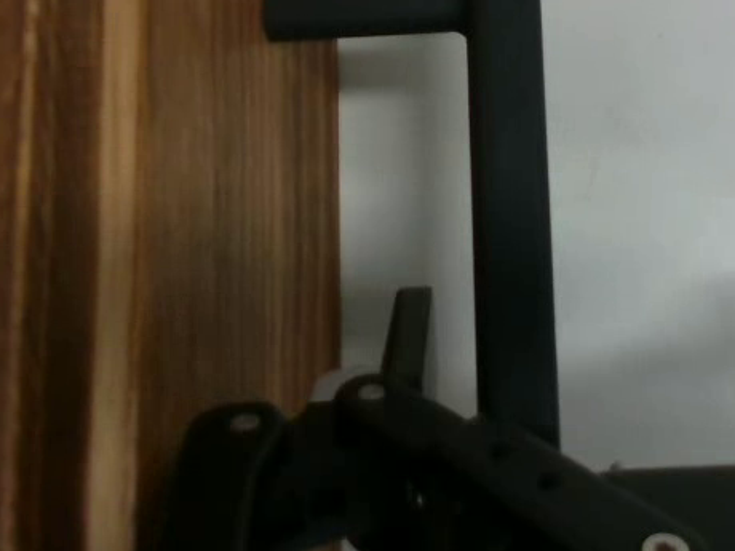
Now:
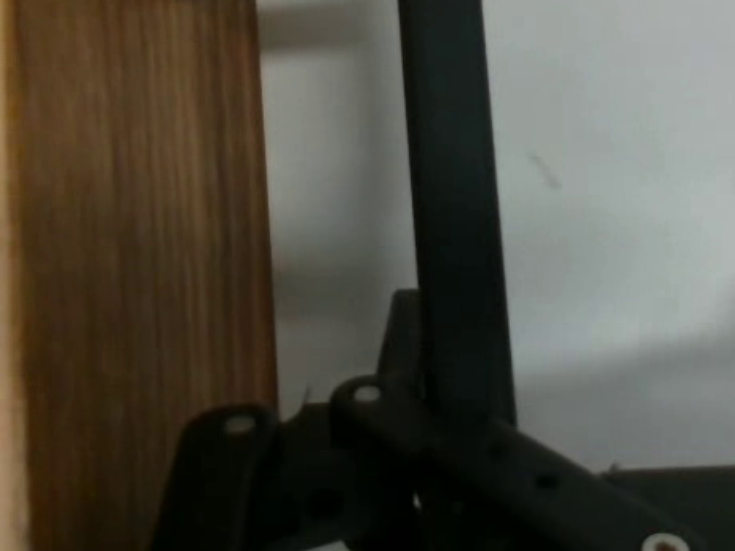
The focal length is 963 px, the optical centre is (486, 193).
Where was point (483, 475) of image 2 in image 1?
on the gripper
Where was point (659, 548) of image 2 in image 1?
on the gripper
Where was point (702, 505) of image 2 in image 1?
on the gripper
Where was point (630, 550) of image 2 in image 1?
on the gripper
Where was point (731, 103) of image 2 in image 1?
out of view
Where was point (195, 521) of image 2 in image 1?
on the gripper
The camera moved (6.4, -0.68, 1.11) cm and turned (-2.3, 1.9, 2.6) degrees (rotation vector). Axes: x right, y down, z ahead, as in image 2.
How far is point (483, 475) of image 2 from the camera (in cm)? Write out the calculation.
Match in image 1: it moves with the camera, so can't triangulate
Depth by eye ≈ 10.9 cm
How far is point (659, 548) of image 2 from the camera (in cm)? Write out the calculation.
Match in image 1: it moves with the camera, so can't triangulate
Depth by eye ≈ 9.4 cm
